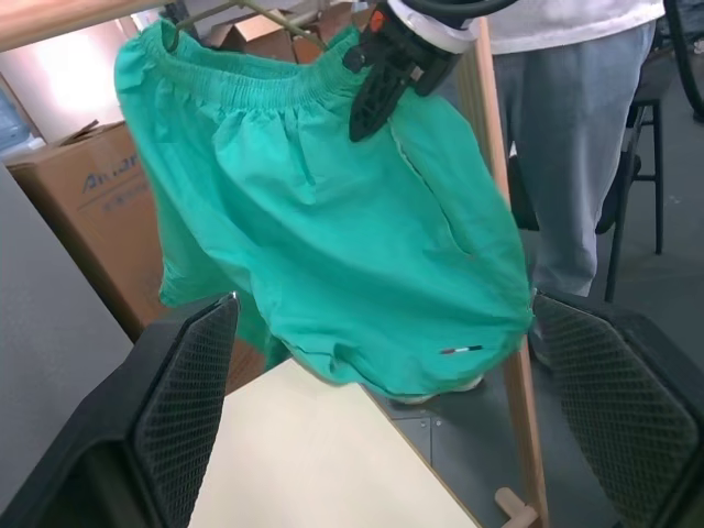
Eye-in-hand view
The depth of the wooden rack post at (521,424) is 77.2 cm.
Relative to the camera, the point at (638,418) sits at a depth of 6.9 cm.
The Euclidean distance from the wooden rack post at (521,424) to the point at (340,194) measures 60.1 cm.
From the lens, the shorts at (340,241) is about 40.6 cm away.
